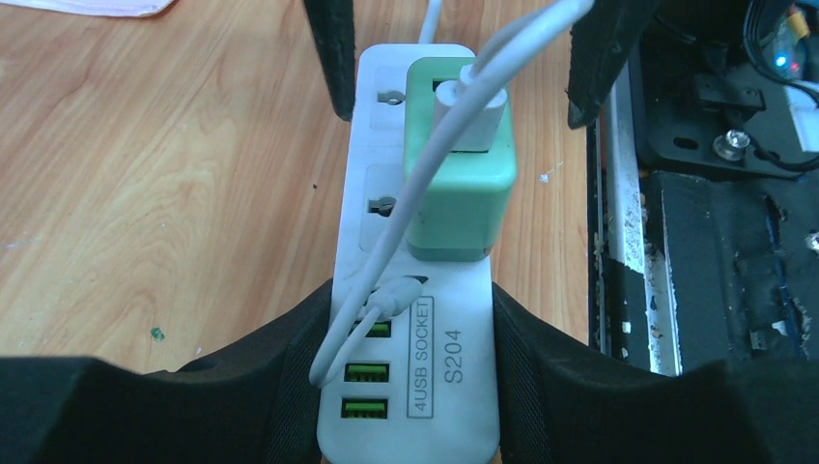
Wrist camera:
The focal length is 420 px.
### How far should you strafe to line up with the mint-green cube-shaped plug adapter located at column 453, row 232?
right 0.010 m

### How far am I from the white power strip located at column 436, row 424, measured at the fingertips?
1. 0.013 m
2. 0.052 m
3. 0.020 m
4. 0.033 m
2

